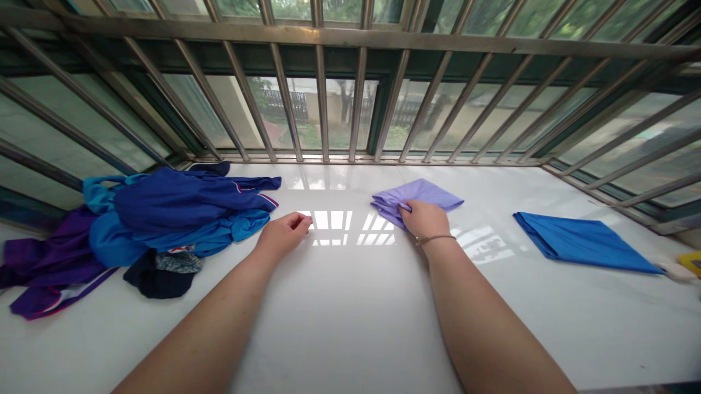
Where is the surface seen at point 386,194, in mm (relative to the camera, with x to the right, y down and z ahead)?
(119, 10, 489)

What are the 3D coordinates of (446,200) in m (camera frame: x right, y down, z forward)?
(0.289, 0.035, 0.487)

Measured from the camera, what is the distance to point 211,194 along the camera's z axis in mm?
358

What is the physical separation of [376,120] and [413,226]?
19.28 inches

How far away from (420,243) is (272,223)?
30.5cm

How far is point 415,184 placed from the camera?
537mm

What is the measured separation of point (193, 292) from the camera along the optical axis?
0.313 metres

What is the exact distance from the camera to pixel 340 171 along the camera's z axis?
0.724m

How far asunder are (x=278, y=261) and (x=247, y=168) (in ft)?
1.660

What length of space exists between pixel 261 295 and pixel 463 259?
13.74 inches

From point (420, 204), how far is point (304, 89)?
23.808 ft

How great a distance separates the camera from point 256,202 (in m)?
0.421

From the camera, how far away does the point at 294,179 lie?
2.425ft

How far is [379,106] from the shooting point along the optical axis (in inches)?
21.81

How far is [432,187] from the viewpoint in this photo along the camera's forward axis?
525mm

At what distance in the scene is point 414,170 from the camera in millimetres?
683

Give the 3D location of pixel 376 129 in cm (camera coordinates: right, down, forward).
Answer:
(11.2, -29.7, 61.5)

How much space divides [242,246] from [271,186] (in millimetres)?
232
